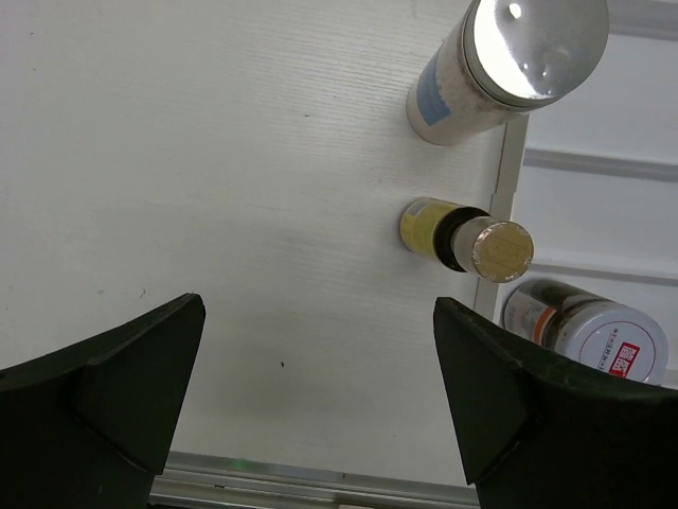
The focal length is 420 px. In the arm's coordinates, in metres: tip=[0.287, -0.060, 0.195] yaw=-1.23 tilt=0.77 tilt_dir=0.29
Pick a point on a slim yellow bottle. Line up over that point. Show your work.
Slim yellow bottle: at (460, 235)
Where the gripper would land: (316, 253)
Gap right in the image ≈ 0.069 m
Gap up in the image ≈ 0.021 m
Image right, in the arm's axes = (cos(yaw), sin(yaw)) = (cos(-1.23), sin(-1.23)) = (0.334, -0.942)
Image up, in the arm's axes = (-sin(yaw), cos(yaw)) = (0.942, 0.334)
Move = gap right * image right + gap up * image up = 0.069 * (0.334, -0.942) + 0.021 * (0.942, 0.334) = (0.043, -0.058) m
Target = tip + move = (0.287, -0.060) + (0.043, -0.058) = (0.330, -0.118) m
Distance to move = sqrt(0.043^2 + (-0.058)^2) = 0.072 m
Lined up before moving (within 0.02 m)? 0.072 >= 0.02, so no
